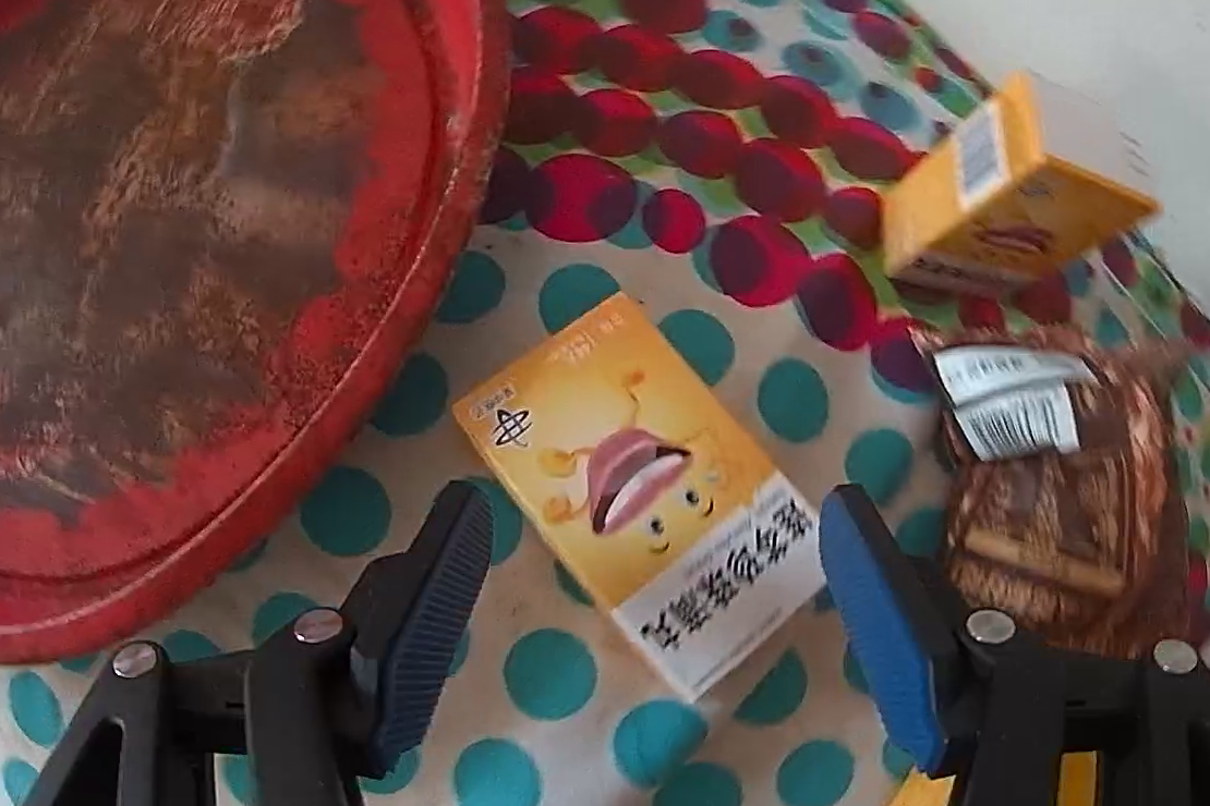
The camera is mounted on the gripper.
Q1. In a 1x2 grid whose cells are indexed by decreasing x, which cell contains the small yellow box at (1037, 178), column 0 or column 1?
A. column 1 B. column 0
A1. B.

Q2. Bucketing x into two bins where bin 0 is the right half, which does the part of the worn red round tray at (141, 212) fall in, column 1 or column 0?
A. column 1 B. column 0
A2. A.

